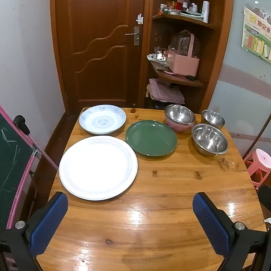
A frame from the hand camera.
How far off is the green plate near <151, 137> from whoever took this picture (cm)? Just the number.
51.8
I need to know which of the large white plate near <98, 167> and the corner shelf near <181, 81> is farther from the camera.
corner shelf
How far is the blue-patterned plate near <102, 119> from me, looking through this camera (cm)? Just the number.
58.0
